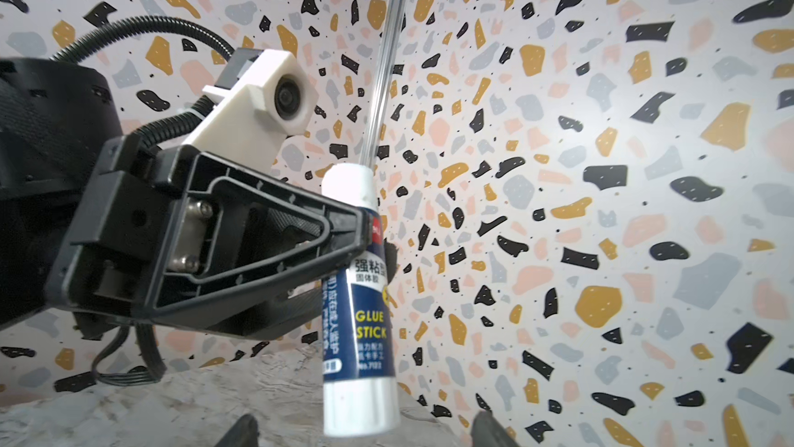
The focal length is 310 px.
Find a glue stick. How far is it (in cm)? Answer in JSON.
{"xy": [362, 410], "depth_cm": 9.2}
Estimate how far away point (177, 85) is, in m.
0.577
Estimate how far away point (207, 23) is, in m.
0.583
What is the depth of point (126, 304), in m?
0.116
